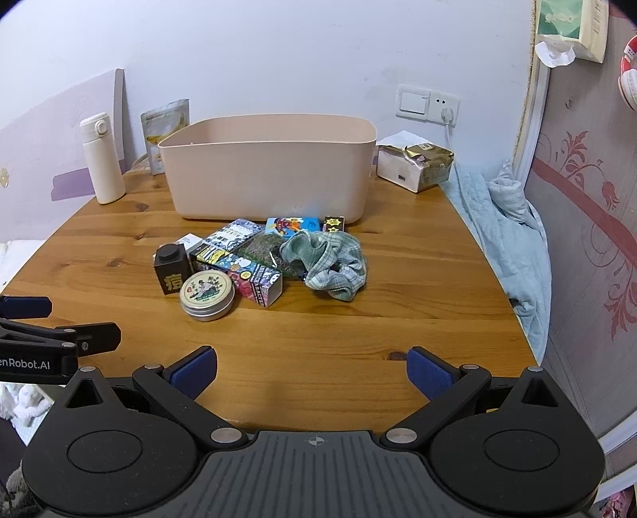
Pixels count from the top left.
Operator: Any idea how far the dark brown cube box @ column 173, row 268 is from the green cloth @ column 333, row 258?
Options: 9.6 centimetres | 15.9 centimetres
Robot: 15.9 centimetres
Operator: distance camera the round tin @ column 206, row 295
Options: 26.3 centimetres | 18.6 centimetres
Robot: 26.3 centimetres
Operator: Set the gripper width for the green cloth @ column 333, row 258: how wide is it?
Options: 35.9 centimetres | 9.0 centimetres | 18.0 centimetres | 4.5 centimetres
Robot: 9.0 centimetres
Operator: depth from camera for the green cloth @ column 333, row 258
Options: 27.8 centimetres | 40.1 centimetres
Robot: 27.8 centimetres
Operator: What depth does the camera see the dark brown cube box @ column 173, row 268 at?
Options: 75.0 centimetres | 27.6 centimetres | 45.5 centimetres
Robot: 27.6 centimetres
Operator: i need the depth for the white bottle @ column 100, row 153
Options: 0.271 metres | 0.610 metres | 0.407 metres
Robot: 0.407 metres
